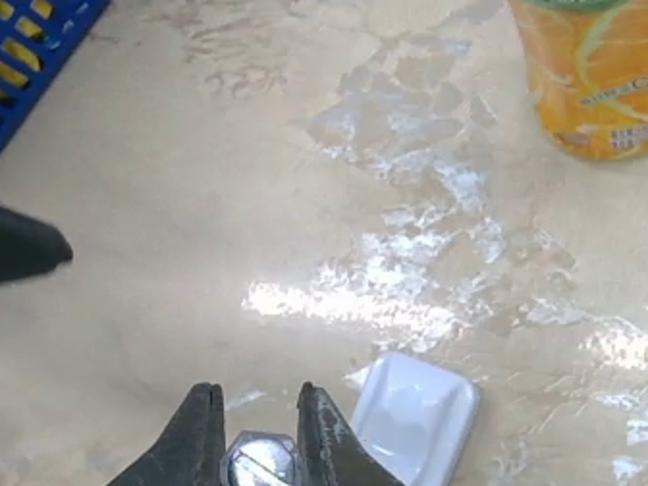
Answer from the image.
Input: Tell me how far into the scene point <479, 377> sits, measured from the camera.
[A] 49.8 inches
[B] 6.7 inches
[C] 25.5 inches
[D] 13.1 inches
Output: [D] 13.1 inches
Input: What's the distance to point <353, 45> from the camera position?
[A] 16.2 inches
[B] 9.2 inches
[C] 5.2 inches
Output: [A] 16.2 inches
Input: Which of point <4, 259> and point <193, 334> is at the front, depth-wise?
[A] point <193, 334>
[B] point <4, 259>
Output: [B] point <4, 259>
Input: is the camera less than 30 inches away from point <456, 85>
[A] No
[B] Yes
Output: [B] Yes
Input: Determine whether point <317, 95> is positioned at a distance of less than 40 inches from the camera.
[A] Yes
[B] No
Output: [A] Yes
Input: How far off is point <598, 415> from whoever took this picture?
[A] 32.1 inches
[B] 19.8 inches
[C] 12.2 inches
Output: [C] 12.2 inches
